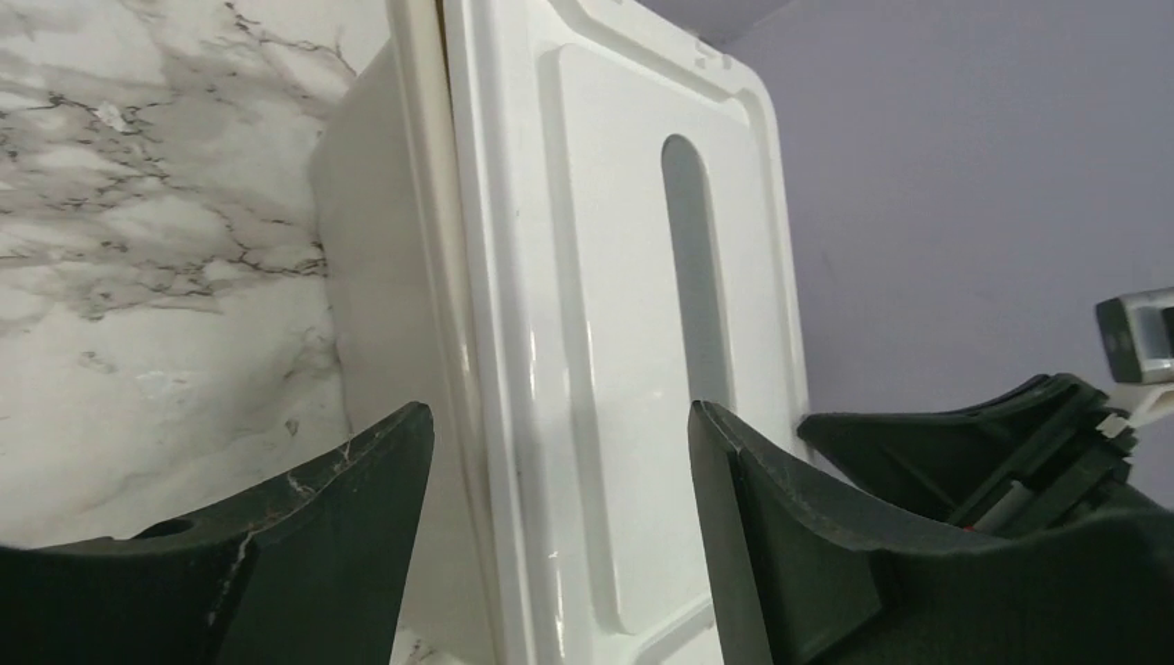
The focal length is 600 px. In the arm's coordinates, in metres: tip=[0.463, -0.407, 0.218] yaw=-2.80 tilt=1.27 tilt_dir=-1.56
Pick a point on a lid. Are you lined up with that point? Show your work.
Lid: pixel (637, 311)
Spot straight below the gripper: (448, 429)
Error right in the picture ≈ 0.071 m
Error up in the picture ≈ 0.050 m
Picture right, in the arm's axes = (cos(yaw), sin(yaw)) = (cos(-2.80), sin(-2.80)) = (-0.942, -0.335)
Picture up, in the arm's axes = (-sin(yaw), cos(yaw)) = (0.335, -0.942)
Move = error right × picture right + error up × picture up = 0.071 × (-0.942, -0.335) + 0.050 × (0.335, -0.942) = (-0.050, -0.071) m
Target = tip + move = (0.463, -0.407) + (-0.050, -0.071) = (0.413, -0.478) m
Length of the move = √((-0.050)² + (-0.071)²) = 0.087 m
Lined up (within 0.02 m)? 0.087 ≥ 0.02, so no
